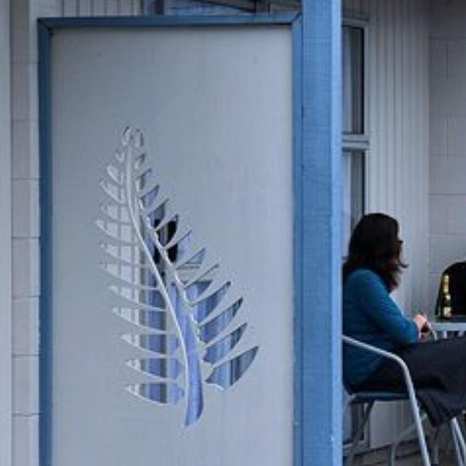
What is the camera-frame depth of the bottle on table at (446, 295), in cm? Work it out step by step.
Opposite edges: (445, 272), (445, 318)
Physical size parallel to the image plane ≈ 23.0 cm
Size in pixels = 318 − 272 = 46 px
Focal length ≈ 2180 px
Depth = focal length × physical size ÷ size in pixels = 2180 × 23.0 ÷ 46 = 1090.0 cm
